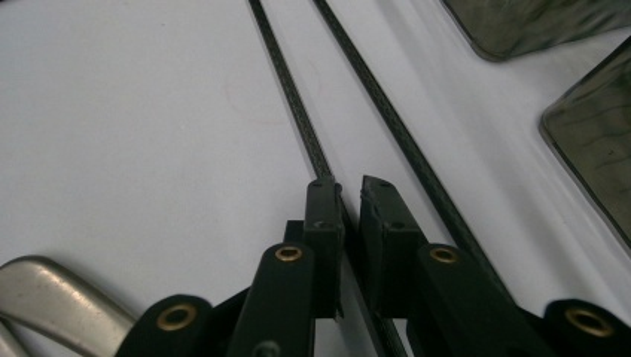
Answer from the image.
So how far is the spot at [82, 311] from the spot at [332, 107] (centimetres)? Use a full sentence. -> The straight-line distance between the spot at [82, 311] and the spot at [332, 107] is 10.6 centimetres.
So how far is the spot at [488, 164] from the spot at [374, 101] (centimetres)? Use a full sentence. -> The straight-line distance between the spot at [488, 164] and the spot at [374, 101] is 4.9 centimetres.
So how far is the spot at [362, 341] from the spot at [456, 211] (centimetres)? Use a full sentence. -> The straight-line distance between the spot at [362, 341] and the spot at [456, 211] is 5.4 centimetres.
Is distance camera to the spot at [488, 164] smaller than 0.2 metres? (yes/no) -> yes
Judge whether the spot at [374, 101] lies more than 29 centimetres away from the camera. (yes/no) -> no
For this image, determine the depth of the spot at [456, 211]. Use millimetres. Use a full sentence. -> The spot at [456, 211] is at a depth of 113 millimetres.
